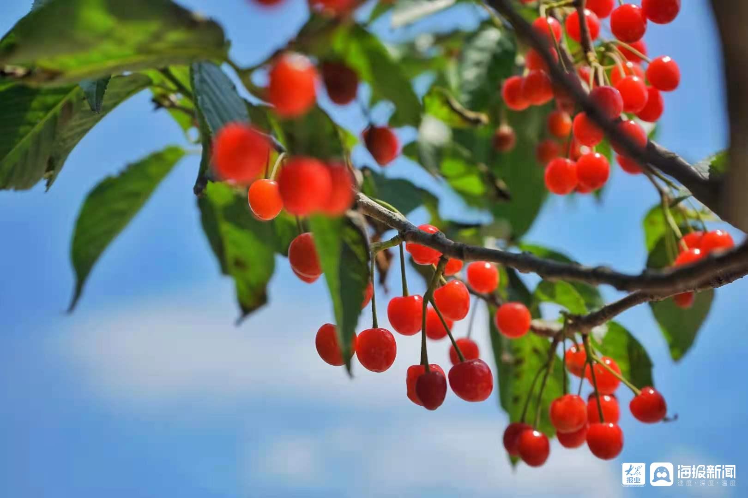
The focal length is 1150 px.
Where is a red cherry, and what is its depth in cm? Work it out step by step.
Pixel: (292, 85)
Endpoints: (290, 117), (294, 53)
Apparent size = sqrt((294 - 290)^2 + (117 - 53)^2) = 64 px
Physical size: about 1.6 cm
Depth = focal length * physical size / apparent size = 1150 * 1.6 / 64 = 28.8 cm
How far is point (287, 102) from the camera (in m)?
0.285
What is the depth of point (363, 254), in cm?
35.2
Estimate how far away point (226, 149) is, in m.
0.310
